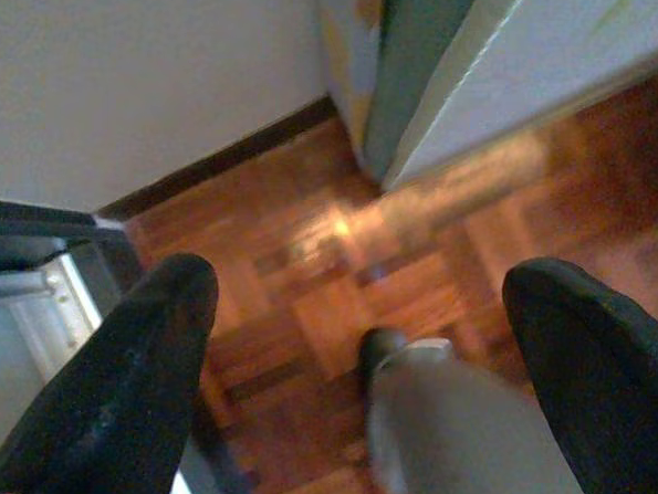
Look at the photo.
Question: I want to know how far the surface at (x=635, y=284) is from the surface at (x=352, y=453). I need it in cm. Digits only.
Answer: 46.4

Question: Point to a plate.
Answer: not visible

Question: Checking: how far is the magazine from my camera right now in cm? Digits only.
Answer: no magazine in this image

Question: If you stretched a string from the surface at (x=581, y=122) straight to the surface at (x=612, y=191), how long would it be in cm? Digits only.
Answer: 10.7

